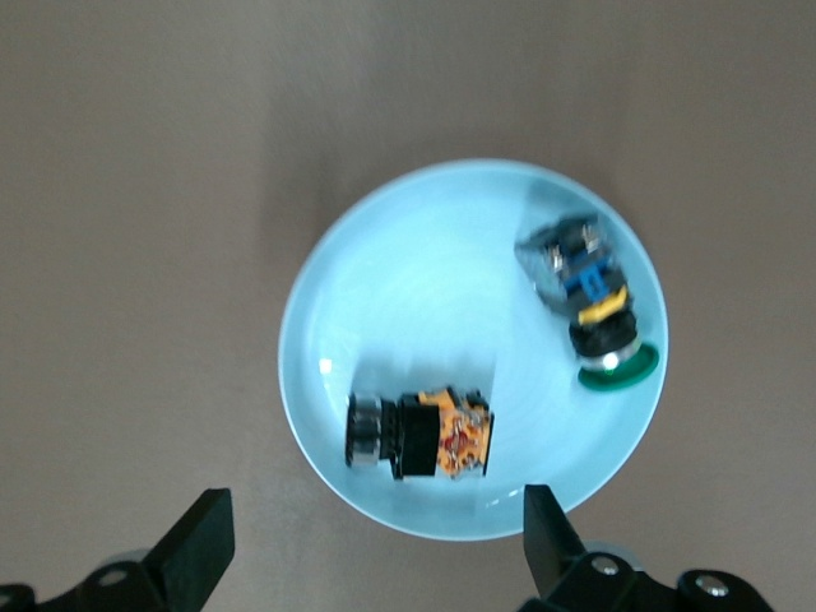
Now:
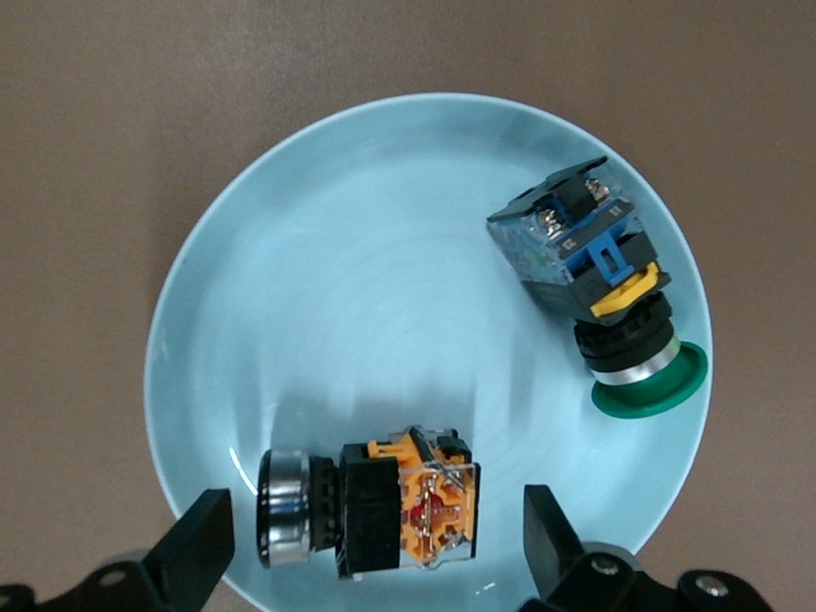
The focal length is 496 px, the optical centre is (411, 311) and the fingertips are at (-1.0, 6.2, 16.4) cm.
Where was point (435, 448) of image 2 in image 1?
[464, 400]
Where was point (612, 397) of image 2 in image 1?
[592, 377]
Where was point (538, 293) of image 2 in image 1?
[546, 300]
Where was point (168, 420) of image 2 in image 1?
[288, 366]
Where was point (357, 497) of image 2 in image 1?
[411, 428]
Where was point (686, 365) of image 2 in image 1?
[644, 358]
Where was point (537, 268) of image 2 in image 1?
[546, 284]
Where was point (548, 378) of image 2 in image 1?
[549, 360]
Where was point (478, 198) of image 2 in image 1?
[510, 229]
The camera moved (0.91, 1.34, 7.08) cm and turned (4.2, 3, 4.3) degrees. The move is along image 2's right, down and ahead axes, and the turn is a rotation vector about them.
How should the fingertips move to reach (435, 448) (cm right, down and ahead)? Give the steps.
Same point in image 1: (464, 400)
Lens distortion: small
Corrected for the turn = (464, 400) rotated by (-4.2, -3, -4.3) degrees = (446, 434)
Parallax in y = 434 − 448 = -14 px
Pixels from centre = 434 − 311 = 123 px
Depth = (focal length × move down − pixels from centre × move ahead) / parallax = (496 × 1.34 − 123 × 7.08) / (-14) = (664.64 − 870.84) / (-14) = -206.2 / (-14) = 14.7 cm
Right of the camera = (x − centre x) × depth / focal length = (435 − 411) × 14.7 / 496 = 0.7 cm
Down from the camera = (y − centre y) × depth / focal length = (448 − 311) × 14.7 / 496 = 4.1 cm
From the fingertips = (right, down, depth) − fingertips = (0.7, 4.1, 14.7) − (-1.0, 6.2, 16.4) = (1.7, -2.1, -1.7) cm
Would closing now pinch that exact spot? no
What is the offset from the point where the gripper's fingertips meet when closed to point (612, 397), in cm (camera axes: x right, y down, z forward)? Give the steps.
Same point in image 1: (592, 377)
Lens distortion: small
Corrected for the turn = (592, 377) rotated by (-4.2, -3, -4.3) degrees = (571, 400)
Parallax in x = 571 − 612 = -41 px
Pixels from centre = 571 − 411 = 160 px
Depth = (focal length × move right − pixels from centre × move ahead) / parallax = (496 × 0.91 − 160 × 7.08) / (-41) = (451.36 − 1132.8) / (-41) = -681.44 / (-41) = 16.6 cm
Right of the camera = (x − centre x) × depth / focal length = (612 − 411) × 16.6 / 496 = 6.7 cm
Down from the camera = (y − centre y) × depth / focal length = (397 − 311) × 16.6 / 496 = 2.9 cm
From the fingertips = (right, down, depth) − fingertips = (6.7, 2.9, 16.6) − (-1.0, 6.2, 16.4) = (7.7, -3.3, 0.2) cm
Would closing now pinch that exact spot? no
